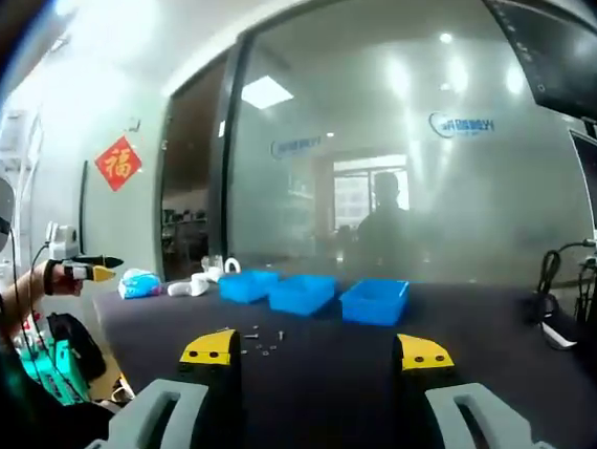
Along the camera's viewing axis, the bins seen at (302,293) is 18.1 in out.
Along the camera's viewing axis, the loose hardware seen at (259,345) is 12.7 in out.
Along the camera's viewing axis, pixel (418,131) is 24.3 in out.
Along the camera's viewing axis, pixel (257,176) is 38.6 in out.
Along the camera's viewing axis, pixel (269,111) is 37.4 in out.
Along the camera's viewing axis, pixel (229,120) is 42.1 in out.
